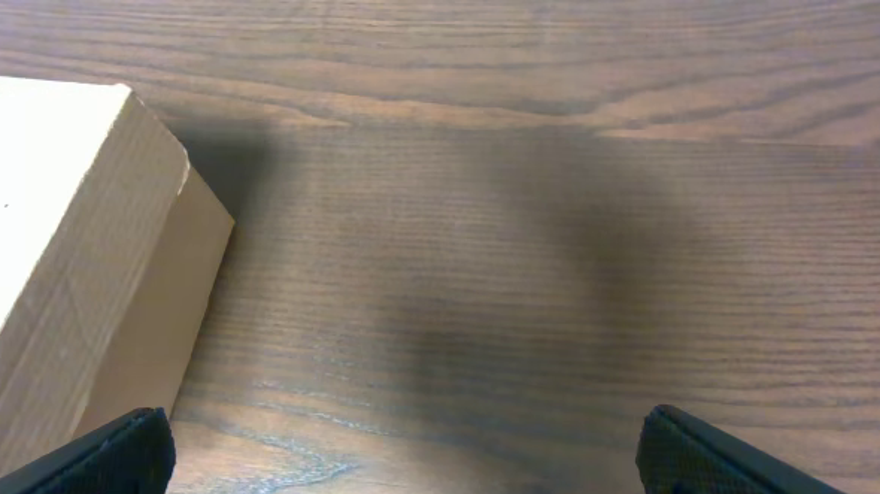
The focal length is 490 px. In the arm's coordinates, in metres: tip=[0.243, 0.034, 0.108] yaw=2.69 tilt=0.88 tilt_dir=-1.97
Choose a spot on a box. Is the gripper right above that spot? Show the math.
Box: pixel (81, 221)
Spot straight below the gripper: (422, 472)
Error right in the image ≈ -0.103 m
Error up in the image ≈ 0.067 m
Image right, in the arm's axes = (cos(yaw), sin(yaw)) = (cos(2.69), sin(2.69)) = (-0.900, 0.436)
Image up, in the arm's axes = (-sin(yaw), cos(yaw)) = (-0.436, -0.900)
Move = error right × image right + error up × image up = -0.103 × (-0.900, 0.436) + 0.067 × (-0.436, -0.900) = (0.063, -0.105) m
New position = tip + move = (0.243, 0.034) + (0.063, -0.105) = (0.306, -0.071) m
Distance to move = √(0.063² + (-0.105)²) = 0.122 m
Lined up (within 0.02 m)? 0.122 ≥ 0.02, so no
